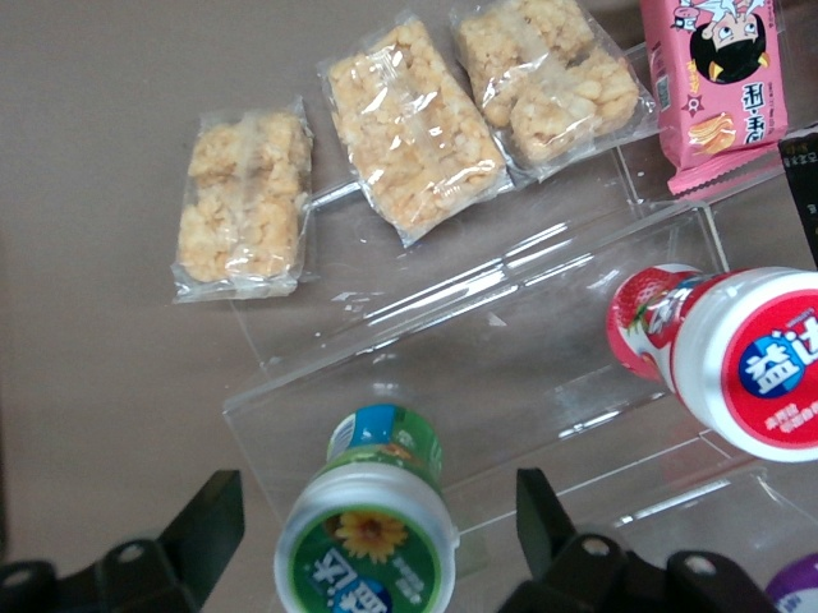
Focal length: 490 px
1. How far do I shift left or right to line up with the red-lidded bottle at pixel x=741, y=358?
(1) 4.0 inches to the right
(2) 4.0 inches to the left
1
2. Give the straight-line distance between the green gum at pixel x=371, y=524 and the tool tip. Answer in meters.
0.016 meters
